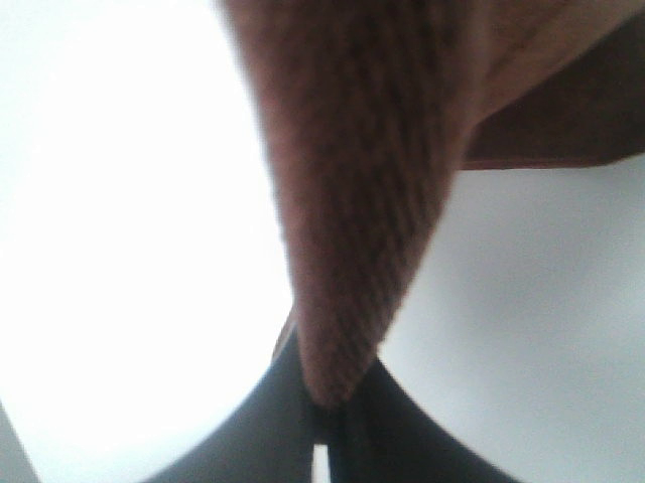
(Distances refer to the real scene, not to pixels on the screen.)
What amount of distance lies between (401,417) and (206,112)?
0.649 feet

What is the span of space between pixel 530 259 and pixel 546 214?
0.02m

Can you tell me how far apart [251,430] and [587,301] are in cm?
18.3

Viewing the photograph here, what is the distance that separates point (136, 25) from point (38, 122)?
0.07 m

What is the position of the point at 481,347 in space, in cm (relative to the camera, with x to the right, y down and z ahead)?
(6.7, 5.2, 21.4)

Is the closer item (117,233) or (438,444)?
(438,444)

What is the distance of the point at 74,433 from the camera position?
23.3cm

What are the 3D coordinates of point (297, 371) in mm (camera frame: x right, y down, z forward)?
(-4, 26, 90)

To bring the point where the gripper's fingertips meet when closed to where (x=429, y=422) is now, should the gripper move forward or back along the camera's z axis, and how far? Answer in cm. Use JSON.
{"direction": "back", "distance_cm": 4.4}

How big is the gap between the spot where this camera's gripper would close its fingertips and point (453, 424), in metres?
0.12

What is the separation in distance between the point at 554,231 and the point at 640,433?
0.09 meters

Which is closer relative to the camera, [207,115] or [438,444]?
[438,444]

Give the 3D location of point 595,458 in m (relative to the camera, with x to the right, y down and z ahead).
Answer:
(0.110, 0.095, 0.206)

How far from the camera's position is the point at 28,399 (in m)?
0.24

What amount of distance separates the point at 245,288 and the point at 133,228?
0.06 m

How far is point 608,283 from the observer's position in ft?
0.69

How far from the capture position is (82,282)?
0.24 metres

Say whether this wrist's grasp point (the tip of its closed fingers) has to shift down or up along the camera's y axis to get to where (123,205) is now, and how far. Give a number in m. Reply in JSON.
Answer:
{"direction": "up", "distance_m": 0.040}

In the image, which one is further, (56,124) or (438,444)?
(56,124)

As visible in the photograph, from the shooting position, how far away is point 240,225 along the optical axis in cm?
23.5

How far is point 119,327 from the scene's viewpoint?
0.24 meters

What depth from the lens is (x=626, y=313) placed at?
0.21 meters

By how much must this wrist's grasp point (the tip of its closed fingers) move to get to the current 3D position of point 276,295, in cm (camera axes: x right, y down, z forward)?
(-2.1, 0.1, 11.0)

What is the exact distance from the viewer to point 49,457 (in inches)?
9.16

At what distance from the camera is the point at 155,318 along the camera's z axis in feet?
0.77
